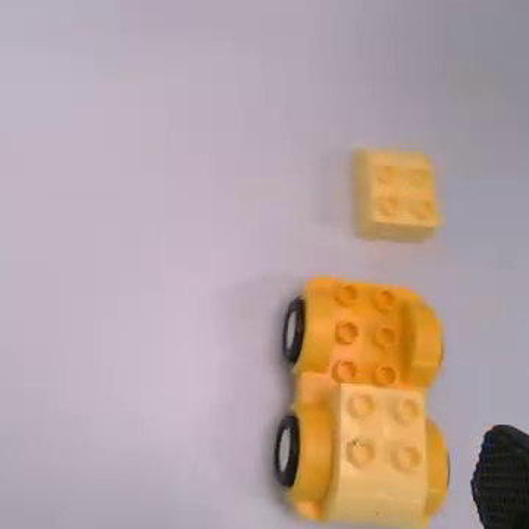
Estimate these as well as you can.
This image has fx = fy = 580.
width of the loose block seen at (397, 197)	3.8 centimeters
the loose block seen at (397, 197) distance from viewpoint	26.2 centimeters
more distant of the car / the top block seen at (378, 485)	the car
